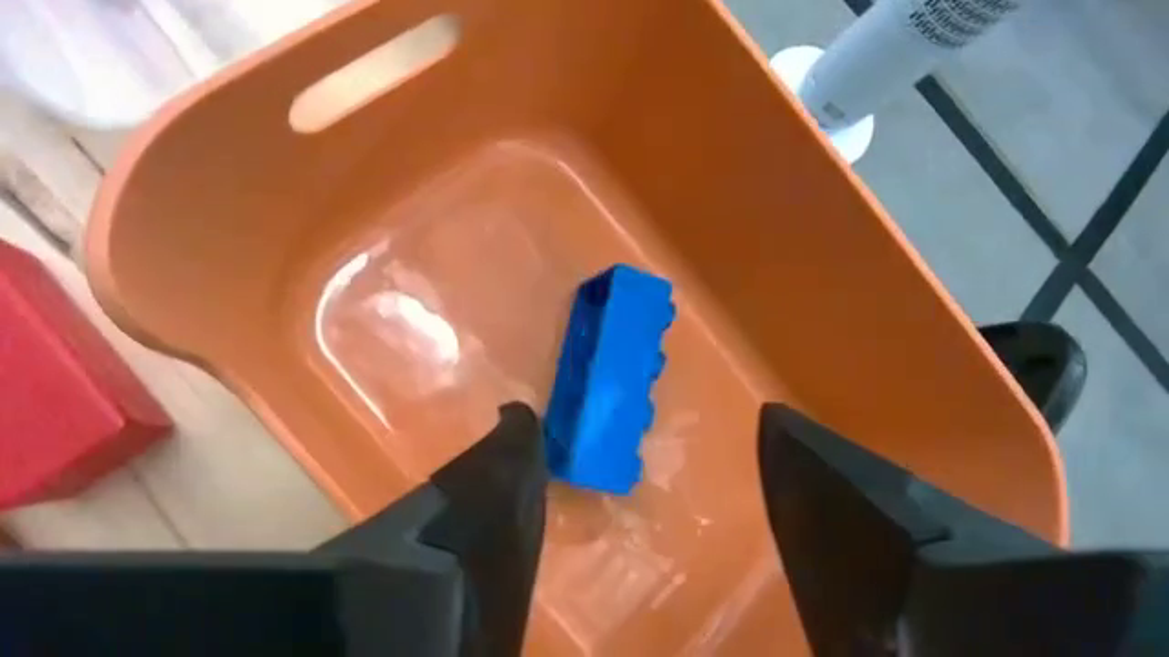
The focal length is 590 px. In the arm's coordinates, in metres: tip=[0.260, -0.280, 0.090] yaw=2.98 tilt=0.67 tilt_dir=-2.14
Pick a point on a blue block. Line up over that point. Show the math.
Blue block: pixel (612, 373)
Spot straight below the gripper: (565, 452)
Offset right in the image: about 0.014 m
Offset up in the image: about 0.022 m
Image right, in the arm's axes = (cos(yaw), sin(yaw)) = (cos(2.98), sin(2.98)) = (-0.987, 0.161)
Image up, in the arm's axes = (-sin(yaw), cos(yaw)) = (-0.161, -0.987)
Move = offset right * image right + offset up * image up = 0.014 * (-0.987, 0.161) + 0.022 * (-0.161, -0.987) = (-0.017, -0.019) m
New position = tip + move = (0.260, -0.280) + (-0.017, -0.019) = (0.243, -0.299) m
Distance to move = sqrt((-0.017)^2 + (-0.019)^2) = 0.025 m
Already lined up (within 0.02 m)? 0.025 >= 0.02, so no
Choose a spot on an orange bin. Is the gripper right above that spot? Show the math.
Orange bin: pixel (859, 238)
Spot straight below the gripper: (565, 452)
Offset right in the image: about 0.071 m
Offset up in the image: about 0.056 m
Image right, in the arm's axes = (cos(yaw), sin(yaw)) = (cos(2.98), sin(2.98)) = (-0.987, 0.161)
Image up, in the arm's axes = (-sin(yaw), cos(yaw)) = (-0.161, -0.987)
Move = offset right * image right + offset up * image up = 0.071 * (-0.987, 0.161) + 0.056 * (-0.161, -0.987) = (-0.079, -0.044) m
New position = tip + move = (0.260, -0.280) + (-0.079, -0.044) = (0.181, -0.324) m
Distance to move = sqrt((-0.079)^2 + (-0.044)^2) = 0.090 m
Lined up (within 0.02 m)? 0.090 >= 0.02, so no
